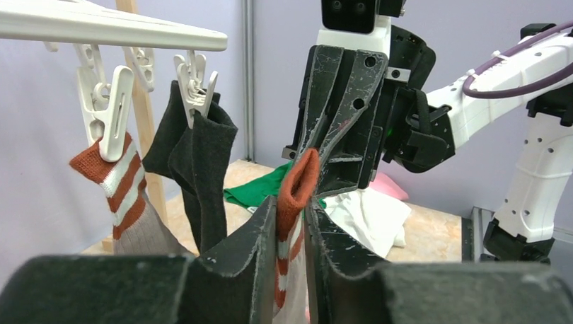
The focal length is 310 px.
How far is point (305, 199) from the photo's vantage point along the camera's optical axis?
13.8 cm

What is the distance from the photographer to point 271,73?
3.265 ft

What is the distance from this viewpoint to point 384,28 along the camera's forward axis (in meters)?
0.23

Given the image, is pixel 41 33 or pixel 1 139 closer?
pixel 41 33

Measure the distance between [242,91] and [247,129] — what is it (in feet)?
0.45

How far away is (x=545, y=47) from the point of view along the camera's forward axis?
340mm

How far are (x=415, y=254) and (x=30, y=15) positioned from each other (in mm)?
699

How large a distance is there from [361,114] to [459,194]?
2.480 feet

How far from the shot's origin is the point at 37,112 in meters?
0.54

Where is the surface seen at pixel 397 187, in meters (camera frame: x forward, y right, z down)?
(0.884, 0.323, 0.075)

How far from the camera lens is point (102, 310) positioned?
0.03 metres

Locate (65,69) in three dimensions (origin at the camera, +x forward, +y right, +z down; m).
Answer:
(0.561, -0.406, -0.170)

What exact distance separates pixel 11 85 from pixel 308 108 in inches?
21.79

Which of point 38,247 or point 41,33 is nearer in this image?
point 41,33

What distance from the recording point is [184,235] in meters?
0.69

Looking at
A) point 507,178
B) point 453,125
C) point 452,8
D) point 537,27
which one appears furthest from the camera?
point 507,178

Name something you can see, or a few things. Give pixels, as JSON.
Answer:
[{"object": "cuff", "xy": [296, 175]}]

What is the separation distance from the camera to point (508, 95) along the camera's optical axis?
0.33 m
